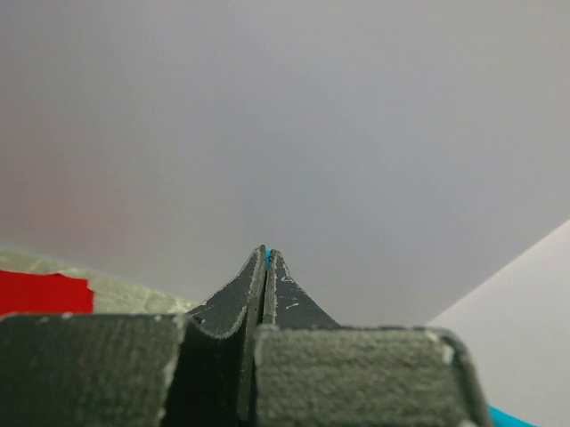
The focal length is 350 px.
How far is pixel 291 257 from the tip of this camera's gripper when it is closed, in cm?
67.1

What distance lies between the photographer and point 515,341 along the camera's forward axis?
852 mm

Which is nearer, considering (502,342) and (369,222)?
(369,222)

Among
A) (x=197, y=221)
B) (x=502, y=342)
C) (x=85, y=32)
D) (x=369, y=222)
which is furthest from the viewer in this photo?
(x=502, y=342)

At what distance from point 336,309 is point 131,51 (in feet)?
2.526

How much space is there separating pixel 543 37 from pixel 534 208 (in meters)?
0.404

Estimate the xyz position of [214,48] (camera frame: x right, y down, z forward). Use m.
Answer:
(-0.105, -0.253, 0.524)

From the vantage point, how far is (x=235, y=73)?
0.550 m

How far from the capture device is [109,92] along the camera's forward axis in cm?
54.4

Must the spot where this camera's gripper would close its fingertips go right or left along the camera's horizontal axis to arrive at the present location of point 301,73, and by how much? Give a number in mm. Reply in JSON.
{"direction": "right", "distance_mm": 35}

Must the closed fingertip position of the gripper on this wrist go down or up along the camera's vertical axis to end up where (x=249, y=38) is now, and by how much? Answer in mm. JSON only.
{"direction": "up", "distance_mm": 284}

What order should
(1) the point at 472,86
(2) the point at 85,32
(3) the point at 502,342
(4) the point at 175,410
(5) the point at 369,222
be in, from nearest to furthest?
(4) the point at 175,410
(2) the point at 85,32
(1) the point at 472,86
(5) the point at 369,222
(3) the point at 502,342

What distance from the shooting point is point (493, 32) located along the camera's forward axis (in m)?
0.556

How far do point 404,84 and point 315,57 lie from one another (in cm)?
16.4

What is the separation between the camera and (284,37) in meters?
0.526

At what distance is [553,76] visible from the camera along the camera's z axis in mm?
613

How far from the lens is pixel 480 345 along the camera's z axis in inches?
35.98

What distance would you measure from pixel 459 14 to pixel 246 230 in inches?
21.12

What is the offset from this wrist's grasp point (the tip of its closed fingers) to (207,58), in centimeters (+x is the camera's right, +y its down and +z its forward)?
(-11.2, -25.9, 38.2)

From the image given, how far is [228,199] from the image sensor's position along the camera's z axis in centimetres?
69.3

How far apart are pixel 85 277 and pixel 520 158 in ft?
3.136

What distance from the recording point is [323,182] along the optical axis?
69.9 centimetres

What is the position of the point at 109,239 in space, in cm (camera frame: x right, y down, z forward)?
(-36.1, 5.0, 71.6)

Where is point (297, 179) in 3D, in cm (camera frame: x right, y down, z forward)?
(2.8, -7.2, 68.5)

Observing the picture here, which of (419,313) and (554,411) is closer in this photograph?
(554,411)

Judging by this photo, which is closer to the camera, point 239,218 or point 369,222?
point 239,218

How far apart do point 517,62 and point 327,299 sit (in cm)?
65.7
